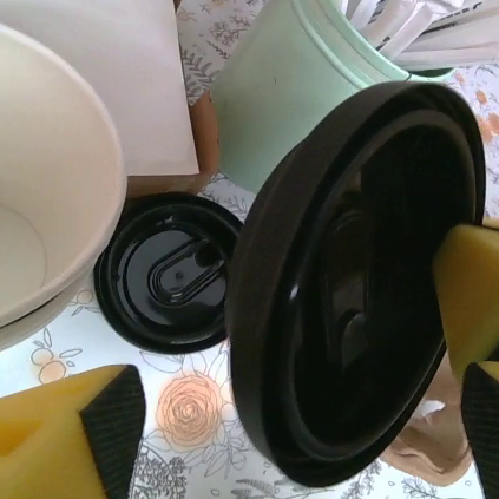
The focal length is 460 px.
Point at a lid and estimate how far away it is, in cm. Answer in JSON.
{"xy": [335, 327], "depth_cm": 12.4}
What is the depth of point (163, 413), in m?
0.259
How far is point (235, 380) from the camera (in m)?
0.082
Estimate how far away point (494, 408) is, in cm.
8.1
